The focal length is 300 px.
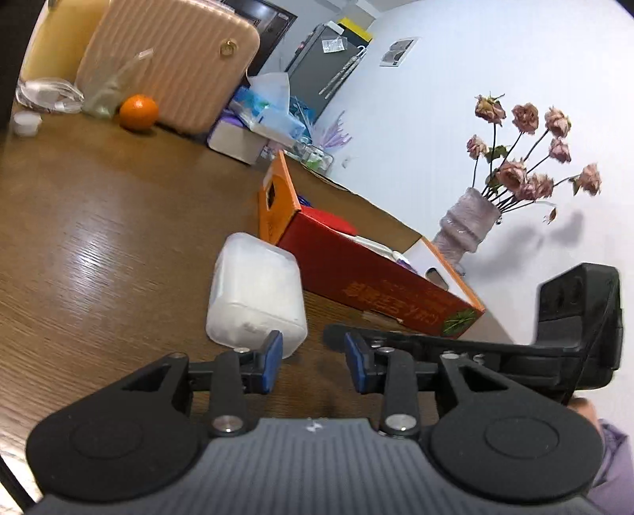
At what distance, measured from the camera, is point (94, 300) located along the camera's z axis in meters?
0.142

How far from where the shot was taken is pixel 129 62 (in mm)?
314

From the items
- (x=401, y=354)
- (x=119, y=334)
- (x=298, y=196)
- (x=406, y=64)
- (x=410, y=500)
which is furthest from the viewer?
(x=406, y=64)

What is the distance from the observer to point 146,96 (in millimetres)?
375

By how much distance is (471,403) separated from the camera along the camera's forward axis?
62mm

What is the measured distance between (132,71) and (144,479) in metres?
0.521

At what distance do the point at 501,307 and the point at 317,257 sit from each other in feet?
2.480

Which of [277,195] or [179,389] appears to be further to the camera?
[277,195]

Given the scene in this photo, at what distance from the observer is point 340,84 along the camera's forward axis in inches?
103.56

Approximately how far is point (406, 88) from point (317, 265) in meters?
1.849

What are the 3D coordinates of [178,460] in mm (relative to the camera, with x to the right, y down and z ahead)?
(-26, 38, 43)

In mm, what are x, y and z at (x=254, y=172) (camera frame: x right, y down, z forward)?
(-109, -164, 502)

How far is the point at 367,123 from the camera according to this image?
1903mm

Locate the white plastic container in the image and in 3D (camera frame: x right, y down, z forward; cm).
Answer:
[258,294], at (-3.5, 1.9, 17.9)

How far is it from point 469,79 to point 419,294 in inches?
56.78

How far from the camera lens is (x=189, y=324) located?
6.99 inches

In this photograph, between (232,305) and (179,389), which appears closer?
(179,389)

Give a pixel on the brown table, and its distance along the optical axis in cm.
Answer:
(98, 237), 17.9 cm

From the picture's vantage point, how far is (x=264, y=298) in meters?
0.179
